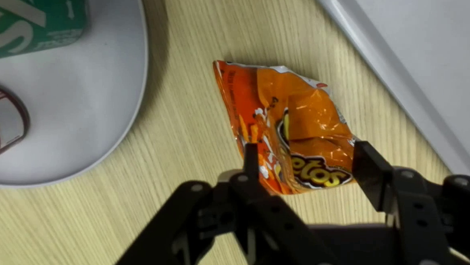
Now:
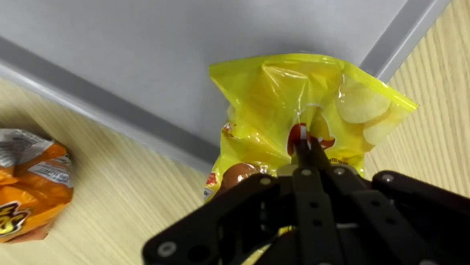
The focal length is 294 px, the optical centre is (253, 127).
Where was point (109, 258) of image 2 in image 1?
hidden
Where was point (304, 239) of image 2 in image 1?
on the gripper
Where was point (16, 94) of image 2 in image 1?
[319, 49]
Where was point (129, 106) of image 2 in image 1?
[420, 93]
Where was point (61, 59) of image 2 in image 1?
[386, 28]
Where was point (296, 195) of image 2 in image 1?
on the gripper
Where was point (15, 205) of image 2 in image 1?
[322, 160]
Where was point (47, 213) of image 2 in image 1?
hidden
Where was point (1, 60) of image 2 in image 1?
[349, 14]
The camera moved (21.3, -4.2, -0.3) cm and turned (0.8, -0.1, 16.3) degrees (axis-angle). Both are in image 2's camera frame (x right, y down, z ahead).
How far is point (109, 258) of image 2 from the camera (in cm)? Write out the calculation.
Match in image 1: hidden, so can't triangulate
Estimated depth ~ 28.9 cm
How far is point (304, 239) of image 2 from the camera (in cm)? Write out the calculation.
Match in image 1: it moves with the camera, so can't triangulate
Estimated depth ~ 7.9 cm
